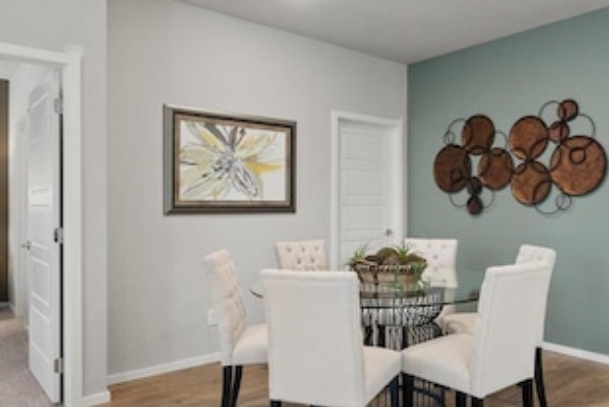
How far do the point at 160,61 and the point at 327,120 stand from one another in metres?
1.48

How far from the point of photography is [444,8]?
3839mm

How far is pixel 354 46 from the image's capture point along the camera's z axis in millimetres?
4880

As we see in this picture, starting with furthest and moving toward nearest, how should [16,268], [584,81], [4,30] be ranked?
[16,268]
[584,81]
[4,30]

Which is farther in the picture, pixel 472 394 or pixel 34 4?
pixel 34 4

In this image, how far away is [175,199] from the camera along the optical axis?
4.03m

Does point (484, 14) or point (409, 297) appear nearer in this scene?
point (409, 297)

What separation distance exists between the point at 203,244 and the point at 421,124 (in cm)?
247

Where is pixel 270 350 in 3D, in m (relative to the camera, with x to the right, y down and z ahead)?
(-0.12, 0.61, 2.26)

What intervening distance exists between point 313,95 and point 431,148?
1298mm

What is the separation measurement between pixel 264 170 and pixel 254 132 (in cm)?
31

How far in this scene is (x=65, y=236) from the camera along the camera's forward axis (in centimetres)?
333

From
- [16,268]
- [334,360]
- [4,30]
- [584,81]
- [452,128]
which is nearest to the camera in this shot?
[334,360]

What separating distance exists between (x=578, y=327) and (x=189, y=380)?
283cm

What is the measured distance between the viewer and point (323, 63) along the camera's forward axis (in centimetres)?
480

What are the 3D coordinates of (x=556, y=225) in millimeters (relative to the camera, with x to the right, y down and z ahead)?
(2006, 170, 3930)

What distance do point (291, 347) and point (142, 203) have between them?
6.88 ft

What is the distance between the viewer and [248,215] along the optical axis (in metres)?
4.37

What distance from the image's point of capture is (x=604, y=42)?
3.61m

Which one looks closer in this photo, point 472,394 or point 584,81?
point 472,394

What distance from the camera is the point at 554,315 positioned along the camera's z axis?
3.92 meters

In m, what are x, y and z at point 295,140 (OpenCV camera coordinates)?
(-0.04, -0.53, 4.60)

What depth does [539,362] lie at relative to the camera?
2.84 metres
